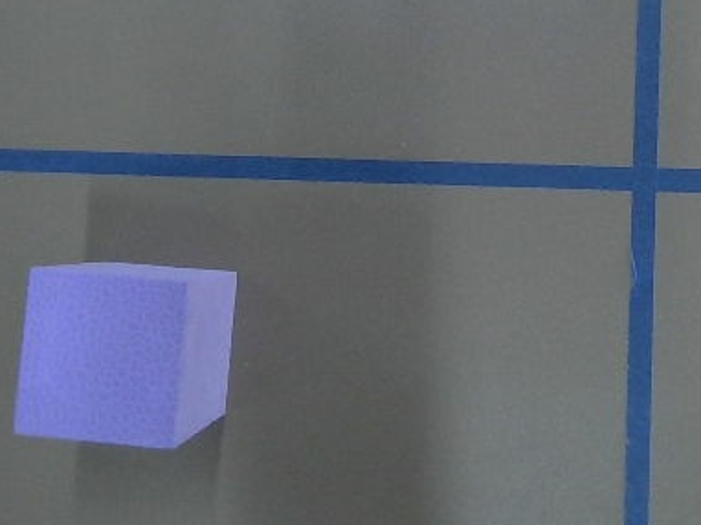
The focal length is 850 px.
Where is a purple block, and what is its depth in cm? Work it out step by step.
Location: (127, 342)
Opposite edges: (25, 345), (228, 362)
Apparent size = √((228 − 25)² + (362 − 345)²) = 204 px
Real size ≈ 7.9 cm
Distance from the camera = focal length × real size / apparent size = 850 × 7.9 / 204 = 32.9 cm
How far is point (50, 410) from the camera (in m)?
0.31
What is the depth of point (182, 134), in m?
0.37
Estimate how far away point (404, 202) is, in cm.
36.3
